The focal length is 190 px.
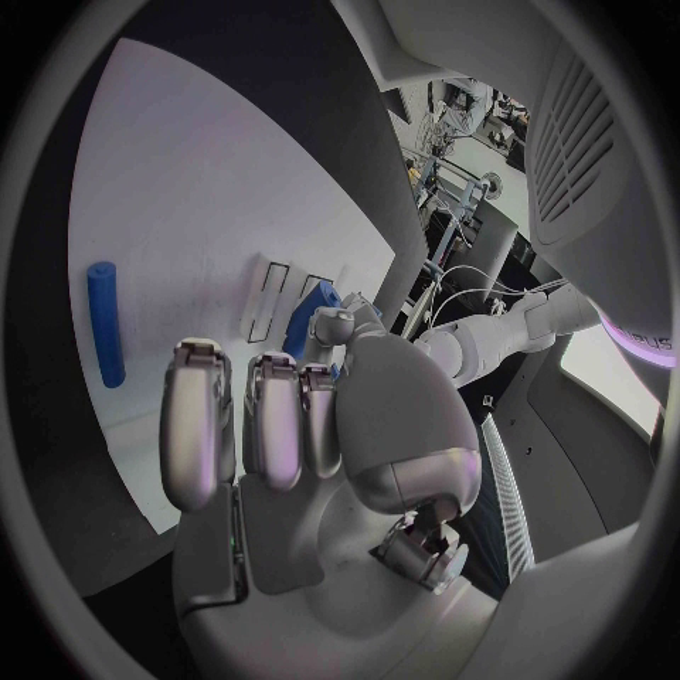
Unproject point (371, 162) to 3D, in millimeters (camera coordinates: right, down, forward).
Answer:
(37, -145, 160)

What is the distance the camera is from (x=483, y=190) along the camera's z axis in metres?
0.953

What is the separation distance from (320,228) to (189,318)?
0.118 metres

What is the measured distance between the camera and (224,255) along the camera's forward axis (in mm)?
100

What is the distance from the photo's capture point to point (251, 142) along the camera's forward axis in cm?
7.7

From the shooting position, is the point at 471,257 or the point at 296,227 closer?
the point at 296,227

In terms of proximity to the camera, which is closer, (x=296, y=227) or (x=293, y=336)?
(x=296, y=227)

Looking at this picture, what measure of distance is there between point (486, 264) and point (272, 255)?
155.0 cm

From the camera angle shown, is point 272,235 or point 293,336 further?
point 293,336

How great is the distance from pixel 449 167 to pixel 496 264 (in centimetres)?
64.7

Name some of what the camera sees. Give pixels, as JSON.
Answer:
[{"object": "blue cylinder", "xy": [102, 323]}]

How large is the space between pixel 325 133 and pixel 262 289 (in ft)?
0.341

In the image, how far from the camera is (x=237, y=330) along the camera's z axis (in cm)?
13.8

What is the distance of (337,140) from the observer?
118mm

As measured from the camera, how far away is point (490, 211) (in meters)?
0.979

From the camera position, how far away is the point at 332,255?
0.187 metres

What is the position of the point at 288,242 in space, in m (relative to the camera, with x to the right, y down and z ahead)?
(-0.036, -0.059, 0.135)

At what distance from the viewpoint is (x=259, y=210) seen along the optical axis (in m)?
0.104
